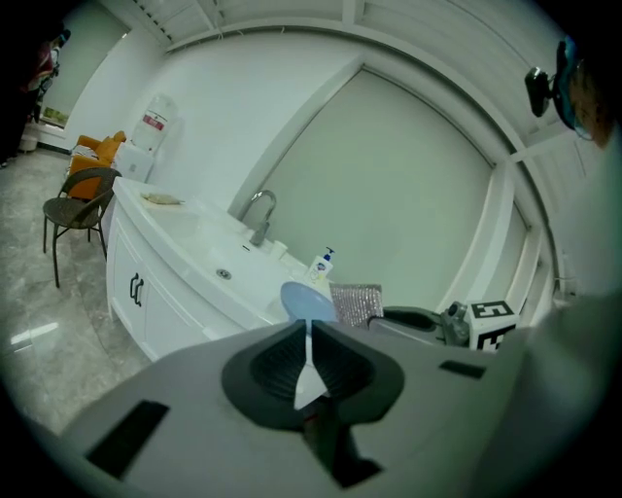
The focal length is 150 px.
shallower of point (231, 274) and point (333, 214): Point (231, 274)
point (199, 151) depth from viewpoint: 0.738 m
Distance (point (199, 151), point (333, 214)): 0.998 m
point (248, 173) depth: 0.727 m
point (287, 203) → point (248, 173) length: 0.288 m
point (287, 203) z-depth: 0.880 m
